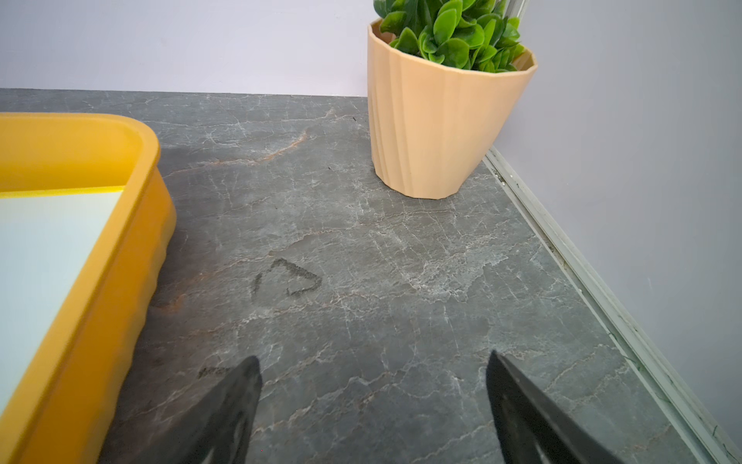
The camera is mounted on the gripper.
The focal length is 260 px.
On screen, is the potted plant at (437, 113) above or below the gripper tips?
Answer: above
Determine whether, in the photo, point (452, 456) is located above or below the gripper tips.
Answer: below
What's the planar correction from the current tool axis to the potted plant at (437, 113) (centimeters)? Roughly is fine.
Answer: 5 right and 7 up
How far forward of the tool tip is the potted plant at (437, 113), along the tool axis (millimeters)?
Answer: 141
